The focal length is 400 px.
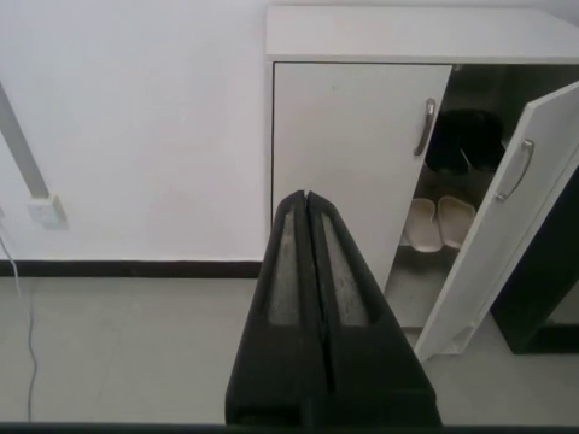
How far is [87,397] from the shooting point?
910mm

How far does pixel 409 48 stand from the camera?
0.525 metres

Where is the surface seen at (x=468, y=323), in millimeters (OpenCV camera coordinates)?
(412, 246, 920)

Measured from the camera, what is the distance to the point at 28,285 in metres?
1.131

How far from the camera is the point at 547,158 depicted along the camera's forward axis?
1.916ft

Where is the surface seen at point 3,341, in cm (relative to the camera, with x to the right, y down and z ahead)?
(-75.7, 33.0, 100.3)

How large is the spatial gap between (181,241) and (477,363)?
84.5cm

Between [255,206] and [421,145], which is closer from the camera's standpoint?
[421,145]

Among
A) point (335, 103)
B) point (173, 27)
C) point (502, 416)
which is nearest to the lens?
point (335, 103)

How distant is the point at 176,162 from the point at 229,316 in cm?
45.0

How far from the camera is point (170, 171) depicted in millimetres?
932

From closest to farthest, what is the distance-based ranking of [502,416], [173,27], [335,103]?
1. [335,103]
2. [173,27]
3. [502,416]

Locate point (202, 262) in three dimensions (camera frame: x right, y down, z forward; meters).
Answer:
(-0.254, 0.131, 1.134)

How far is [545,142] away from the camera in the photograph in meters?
0.549

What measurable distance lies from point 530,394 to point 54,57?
1308 mm

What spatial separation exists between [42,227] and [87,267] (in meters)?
0.170

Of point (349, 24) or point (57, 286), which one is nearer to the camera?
point (349, 24)

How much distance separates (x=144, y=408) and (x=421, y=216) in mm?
772

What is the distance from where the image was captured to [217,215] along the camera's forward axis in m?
1.033

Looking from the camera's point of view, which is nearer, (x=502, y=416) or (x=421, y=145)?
(x=421, y=145)

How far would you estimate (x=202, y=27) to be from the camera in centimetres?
72.7

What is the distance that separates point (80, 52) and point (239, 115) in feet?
1.073

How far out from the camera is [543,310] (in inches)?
35.88
